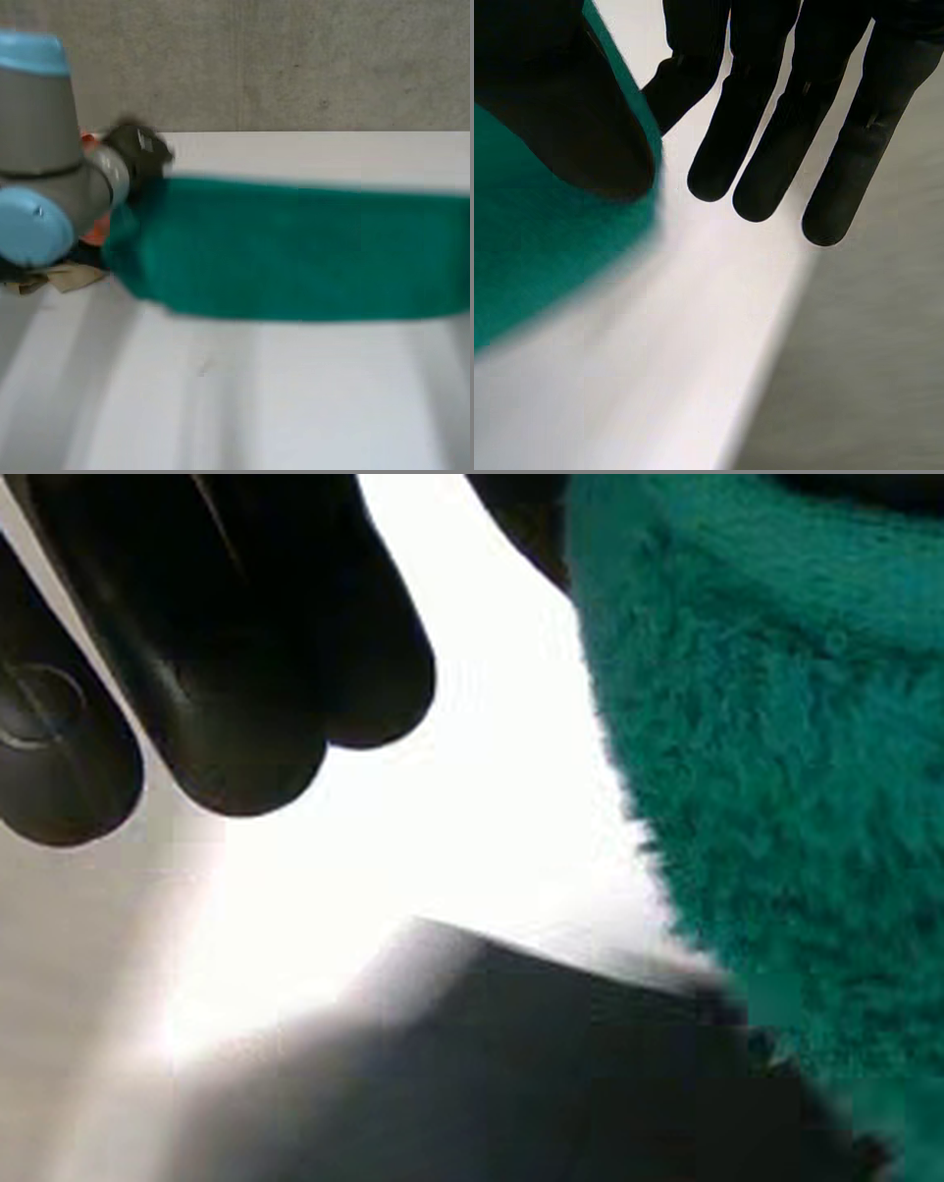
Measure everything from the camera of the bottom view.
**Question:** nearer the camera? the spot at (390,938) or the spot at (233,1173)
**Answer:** spot at (233,1173)

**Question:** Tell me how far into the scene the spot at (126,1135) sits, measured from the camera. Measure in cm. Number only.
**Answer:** 56.3

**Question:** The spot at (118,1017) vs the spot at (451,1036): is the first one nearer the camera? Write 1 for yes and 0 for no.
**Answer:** 0

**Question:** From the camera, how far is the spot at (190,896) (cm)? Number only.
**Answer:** 61.0

